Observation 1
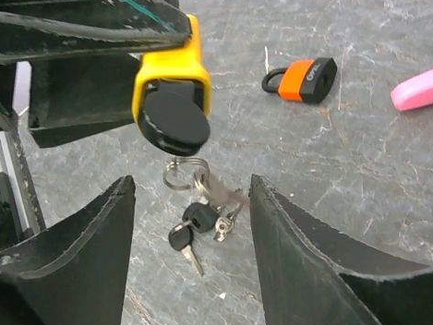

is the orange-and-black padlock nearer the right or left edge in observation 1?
right
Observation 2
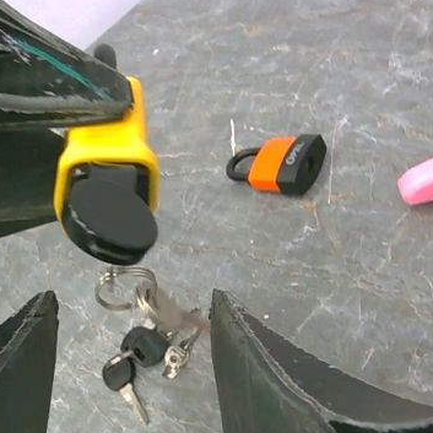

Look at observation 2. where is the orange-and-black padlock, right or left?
right
